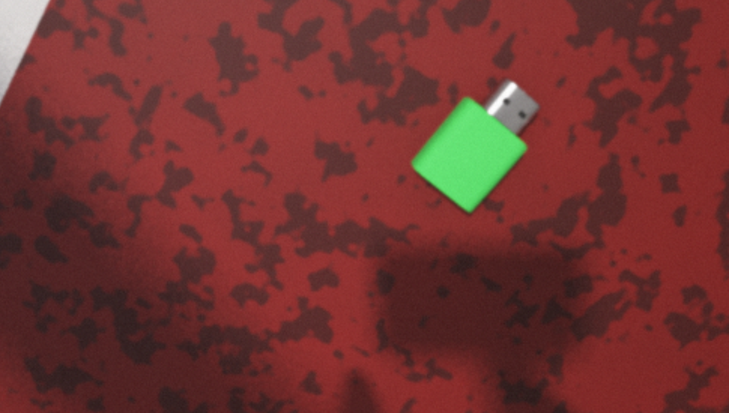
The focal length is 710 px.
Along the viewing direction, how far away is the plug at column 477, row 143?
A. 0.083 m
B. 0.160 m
B
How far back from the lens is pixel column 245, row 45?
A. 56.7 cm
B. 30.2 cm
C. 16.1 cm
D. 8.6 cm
C
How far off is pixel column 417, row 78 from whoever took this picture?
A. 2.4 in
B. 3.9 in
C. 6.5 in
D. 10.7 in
C
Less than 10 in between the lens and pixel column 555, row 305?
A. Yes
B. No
A
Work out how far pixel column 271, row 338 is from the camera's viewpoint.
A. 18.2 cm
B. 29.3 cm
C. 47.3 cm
A
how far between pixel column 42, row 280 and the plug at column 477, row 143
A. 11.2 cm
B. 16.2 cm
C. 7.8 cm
A
